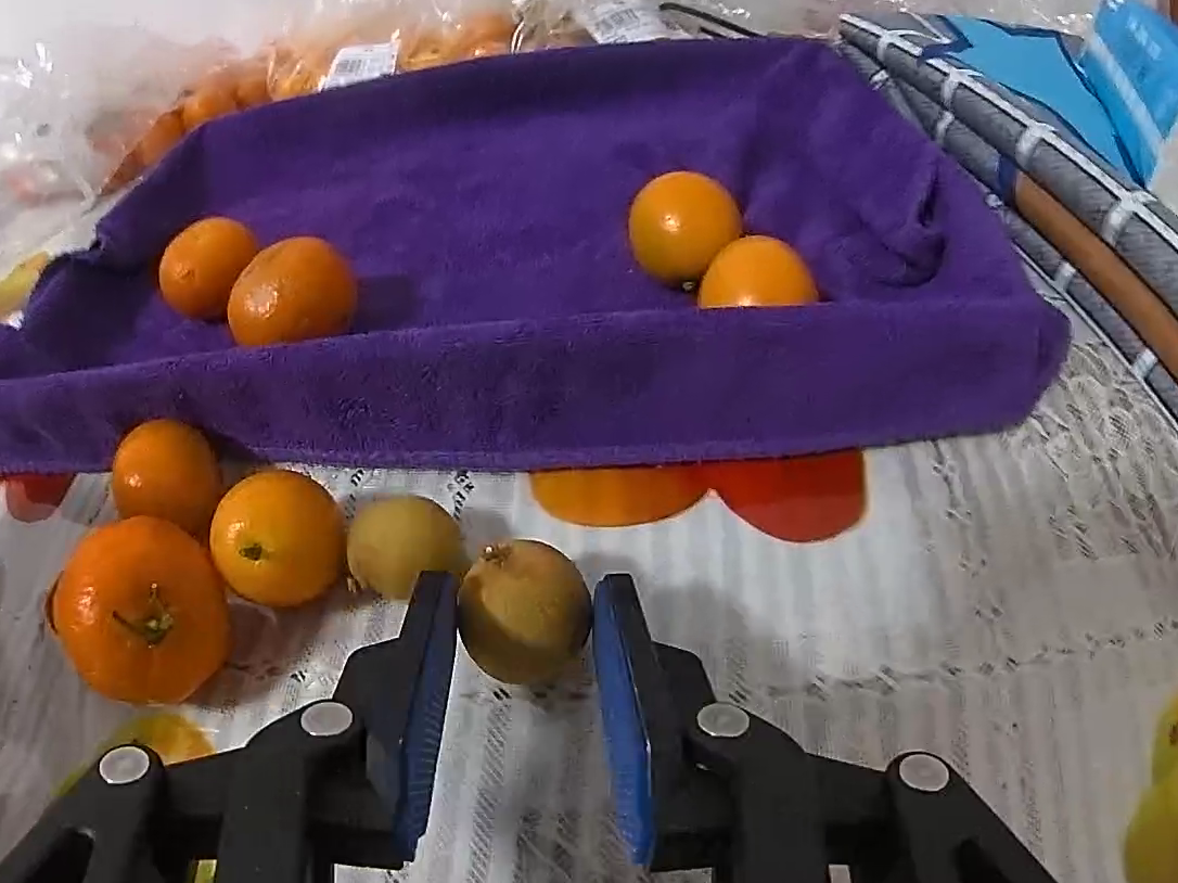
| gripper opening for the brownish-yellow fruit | 0.9 inches |
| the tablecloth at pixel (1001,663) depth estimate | 4.3 inches |
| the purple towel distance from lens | 5.8 inches |
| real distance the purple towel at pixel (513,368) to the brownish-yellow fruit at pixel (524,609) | 2.3 inches |
